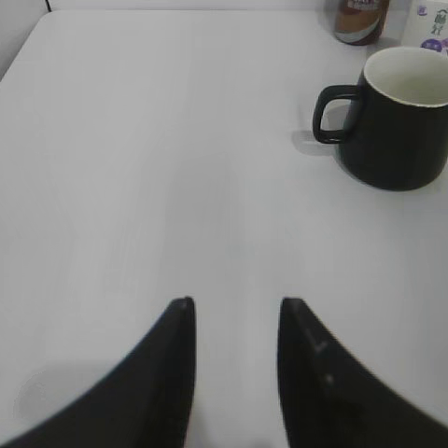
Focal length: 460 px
Question: Right or left: which way to slide the gripper toward the black cup at [407, 116]?
A: right
B: left
Answer: A: right

Question: Depth of the black cup at [407, 116] from the viewer?
A: 154 cm
B: 34 cm
C: 16 cm
D: 72 cm
Answer: B: 34 cm

